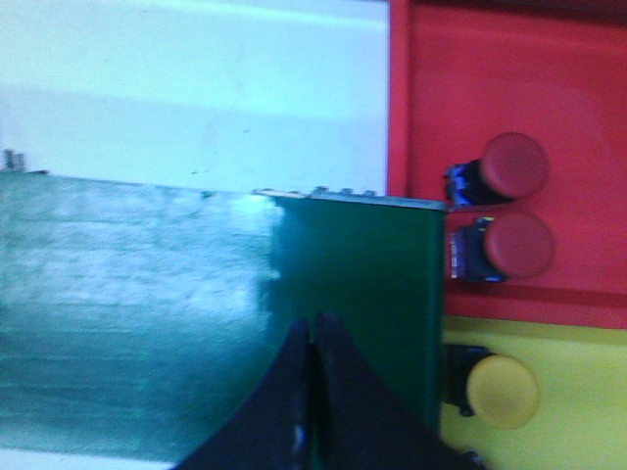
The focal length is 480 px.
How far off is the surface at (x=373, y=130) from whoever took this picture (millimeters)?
354 mm
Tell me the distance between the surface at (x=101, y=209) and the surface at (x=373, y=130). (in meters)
0.193 m
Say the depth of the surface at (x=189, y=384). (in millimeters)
253 mm
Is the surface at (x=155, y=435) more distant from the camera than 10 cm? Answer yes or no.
Yes
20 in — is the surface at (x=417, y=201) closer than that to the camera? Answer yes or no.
Yes
